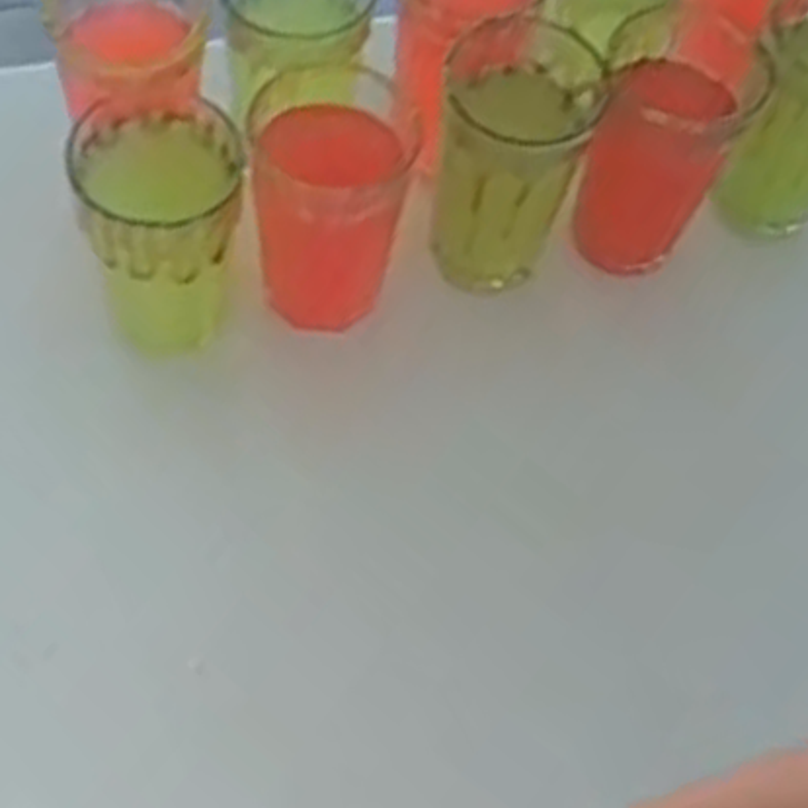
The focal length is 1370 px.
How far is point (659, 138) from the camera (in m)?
0.68
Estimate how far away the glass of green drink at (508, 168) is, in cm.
70.2
